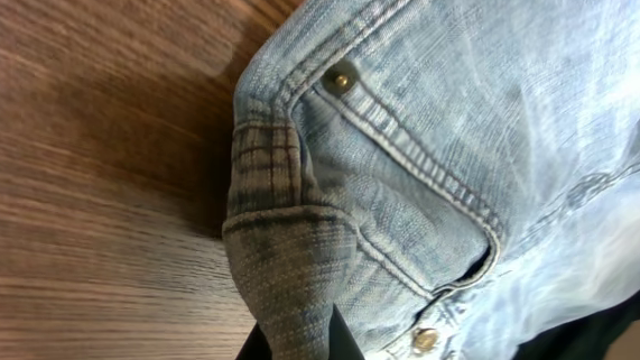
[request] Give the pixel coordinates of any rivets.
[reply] 336,79
